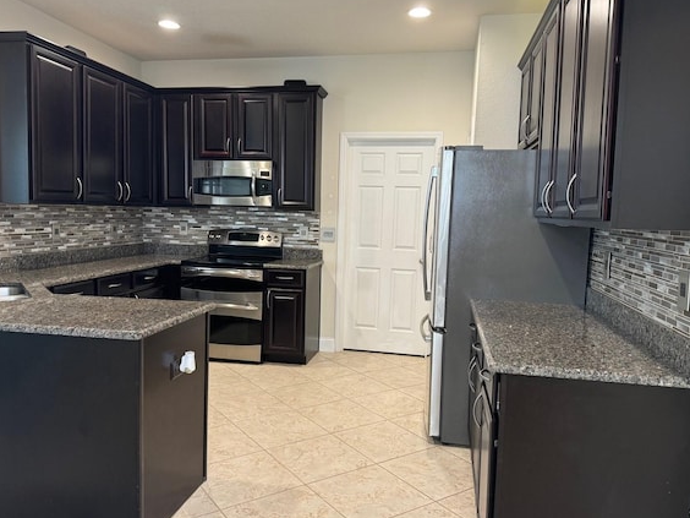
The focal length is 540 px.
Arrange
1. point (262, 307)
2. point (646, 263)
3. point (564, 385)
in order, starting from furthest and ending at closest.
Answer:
point (262, 307) > point (646, 263) > point (564, 385)

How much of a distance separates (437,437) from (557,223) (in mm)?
1473

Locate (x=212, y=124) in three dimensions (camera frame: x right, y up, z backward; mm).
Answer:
(-1187, 1201, -4807)

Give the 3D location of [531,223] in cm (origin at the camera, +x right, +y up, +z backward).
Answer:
(100, 19, -294)

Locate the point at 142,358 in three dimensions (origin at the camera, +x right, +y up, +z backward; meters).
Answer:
(-0.75, -0.37, -1.99)

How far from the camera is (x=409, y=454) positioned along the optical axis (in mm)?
3036

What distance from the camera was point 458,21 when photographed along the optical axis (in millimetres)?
3932

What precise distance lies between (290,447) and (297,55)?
11.4 ft

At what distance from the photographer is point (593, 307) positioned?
2810 mm

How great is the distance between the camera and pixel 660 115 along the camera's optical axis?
5.50ft

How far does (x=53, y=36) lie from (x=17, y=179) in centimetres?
132

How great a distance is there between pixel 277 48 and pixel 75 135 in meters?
1.89

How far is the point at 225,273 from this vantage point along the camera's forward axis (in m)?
4.62

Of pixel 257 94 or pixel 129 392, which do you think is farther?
pixel 257 94

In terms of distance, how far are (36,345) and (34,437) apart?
0.38m

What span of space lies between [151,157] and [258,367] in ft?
6.95

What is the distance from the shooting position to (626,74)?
168cm

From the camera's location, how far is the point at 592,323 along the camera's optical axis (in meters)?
2.50

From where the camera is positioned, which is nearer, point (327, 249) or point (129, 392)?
point (129, 392)

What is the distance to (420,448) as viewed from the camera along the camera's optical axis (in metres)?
3.12

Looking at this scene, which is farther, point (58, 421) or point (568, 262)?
point (568, 262)

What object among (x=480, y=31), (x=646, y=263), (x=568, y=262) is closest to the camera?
(x=646, y=263)

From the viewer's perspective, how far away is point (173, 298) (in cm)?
477
